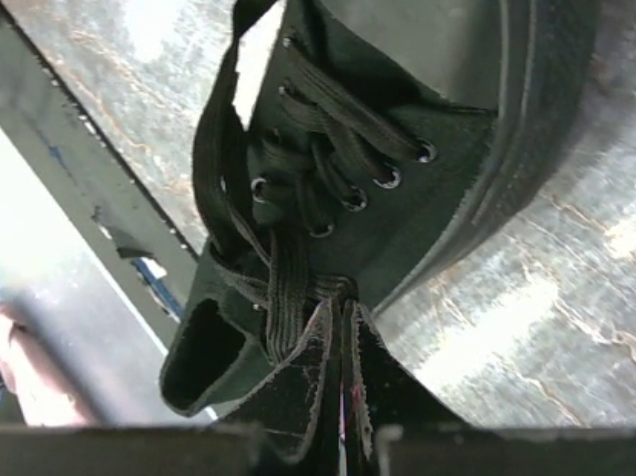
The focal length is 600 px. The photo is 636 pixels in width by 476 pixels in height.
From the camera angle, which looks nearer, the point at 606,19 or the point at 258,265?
the point at 606,19

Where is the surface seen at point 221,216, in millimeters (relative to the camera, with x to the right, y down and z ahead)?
(-30, -7, 189)

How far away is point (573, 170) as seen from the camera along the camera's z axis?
170 millimetres

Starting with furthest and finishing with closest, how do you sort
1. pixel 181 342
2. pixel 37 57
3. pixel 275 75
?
pixel 37 57 → pixel 181 342 → pixel 275 75

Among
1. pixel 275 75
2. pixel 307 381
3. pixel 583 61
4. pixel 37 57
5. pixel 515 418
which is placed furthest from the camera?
pixel 37 57

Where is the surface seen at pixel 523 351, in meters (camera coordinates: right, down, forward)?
(0.075, 0.041, 0.213)

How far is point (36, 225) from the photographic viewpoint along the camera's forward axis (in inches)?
21.23

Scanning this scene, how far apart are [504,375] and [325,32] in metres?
0.14

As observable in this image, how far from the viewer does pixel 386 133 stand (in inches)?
5.99

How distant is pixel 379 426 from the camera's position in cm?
7.5

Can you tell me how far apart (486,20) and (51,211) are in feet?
1.46

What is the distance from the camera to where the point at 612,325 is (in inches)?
7.19

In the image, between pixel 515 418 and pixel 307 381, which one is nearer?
pixel 307 381

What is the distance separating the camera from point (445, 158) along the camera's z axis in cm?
15.5

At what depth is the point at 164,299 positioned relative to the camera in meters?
0.41

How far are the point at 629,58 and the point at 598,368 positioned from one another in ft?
0.33

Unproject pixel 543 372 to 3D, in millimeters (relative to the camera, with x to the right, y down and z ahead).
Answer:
(81, 48, 211)

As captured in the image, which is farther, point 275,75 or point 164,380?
point 164,380

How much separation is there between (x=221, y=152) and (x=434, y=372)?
0.13 m

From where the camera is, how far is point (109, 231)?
0.42 m

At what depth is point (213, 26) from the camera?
25.6 centimetres

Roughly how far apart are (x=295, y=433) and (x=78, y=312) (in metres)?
0.53

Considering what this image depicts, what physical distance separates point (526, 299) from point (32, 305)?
60.6cm
